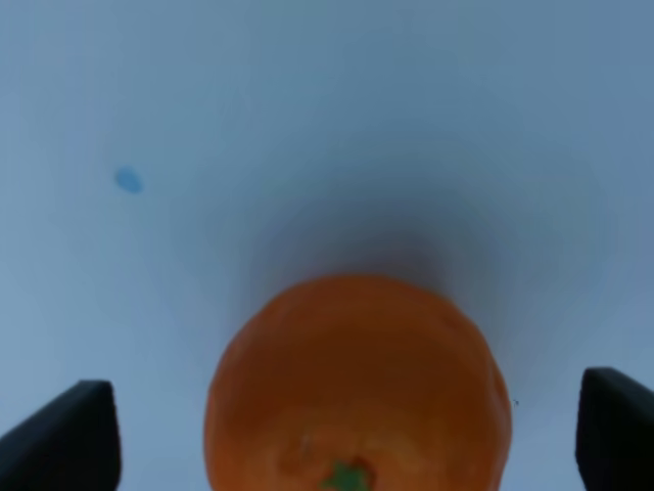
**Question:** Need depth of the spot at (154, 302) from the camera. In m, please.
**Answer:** around 0.147 m

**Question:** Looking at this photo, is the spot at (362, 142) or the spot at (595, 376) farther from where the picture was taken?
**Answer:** the spot at (362, 142)

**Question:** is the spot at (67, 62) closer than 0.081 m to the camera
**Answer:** no

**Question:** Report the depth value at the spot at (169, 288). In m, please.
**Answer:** around 0.146 m

